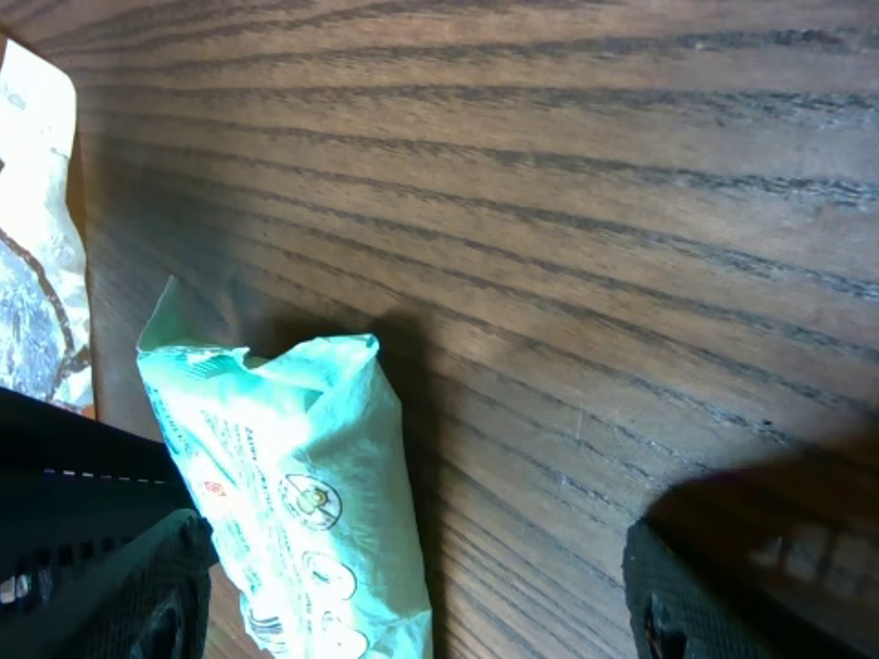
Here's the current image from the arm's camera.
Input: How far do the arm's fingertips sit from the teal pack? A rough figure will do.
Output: The gap is 4 cm.
